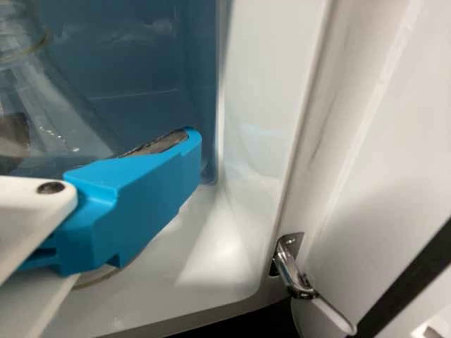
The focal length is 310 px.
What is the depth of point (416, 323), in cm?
9.3
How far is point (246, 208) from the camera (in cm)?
14.4
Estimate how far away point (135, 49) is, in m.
0.240
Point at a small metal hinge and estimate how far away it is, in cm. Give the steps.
Position in the image: (299, 289)
Endpoints: (285, 235), (300, 298)
Span in pixels = sqrt((300 - 285)^2 + (298 - 235)^2) = 65 px
True span ≈ 2.6 cm
Distance from the camera = focal length * true span / span in pixels = 310 * 2.6 / 65 = 12.4 cm
